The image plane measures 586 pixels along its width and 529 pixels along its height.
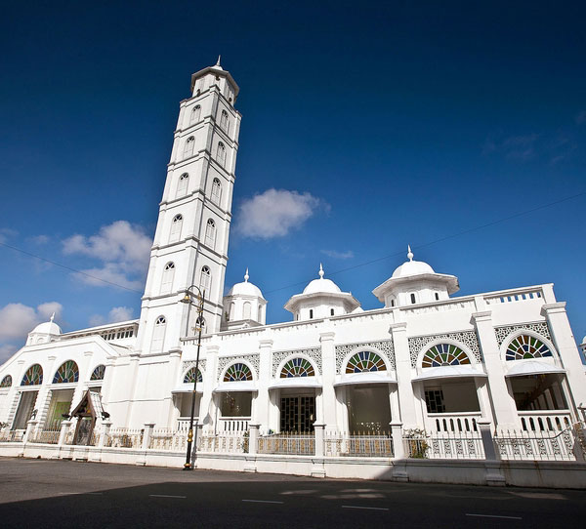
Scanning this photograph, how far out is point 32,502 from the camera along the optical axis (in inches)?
283

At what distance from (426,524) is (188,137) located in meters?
32.1

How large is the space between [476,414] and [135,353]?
66.4 ft

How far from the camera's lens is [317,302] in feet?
89.4

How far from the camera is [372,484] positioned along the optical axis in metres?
10.9

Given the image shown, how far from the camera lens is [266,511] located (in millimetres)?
6559

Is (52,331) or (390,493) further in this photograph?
(52,331)

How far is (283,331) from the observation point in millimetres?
20281

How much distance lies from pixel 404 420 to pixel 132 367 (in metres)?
17.5

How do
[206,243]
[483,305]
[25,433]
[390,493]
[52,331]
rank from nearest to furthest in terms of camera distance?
1. [390,493]
2. [483,305]
3. [25,433]
4. [206,243]
5. [52,331]

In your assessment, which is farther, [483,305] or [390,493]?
[483,305]

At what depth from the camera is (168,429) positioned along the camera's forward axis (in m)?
19.9

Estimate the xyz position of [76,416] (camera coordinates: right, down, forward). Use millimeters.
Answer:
(-12489, 8768, 21078)

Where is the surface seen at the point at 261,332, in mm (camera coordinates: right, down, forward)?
(-1826, 3904, 21000)

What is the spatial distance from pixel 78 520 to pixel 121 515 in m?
0.65

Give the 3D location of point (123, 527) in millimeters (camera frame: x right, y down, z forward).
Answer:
(-2509, 3898, 5406)

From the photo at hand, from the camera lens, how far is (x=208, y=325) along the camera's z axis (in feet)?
85.8

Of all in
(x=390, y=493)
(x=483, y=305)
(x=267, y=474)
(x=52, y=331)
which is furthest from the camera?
(x=52, y=331)

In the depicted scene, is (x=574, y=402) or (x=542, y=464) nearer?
(x=542, y=464)

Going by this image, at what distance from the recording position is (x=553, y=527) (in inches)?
220

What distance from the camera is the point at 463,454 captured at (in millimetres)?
11844

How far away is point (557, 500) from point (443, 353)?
27.2 feet

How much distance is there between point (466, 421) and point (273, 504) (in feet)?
35.9
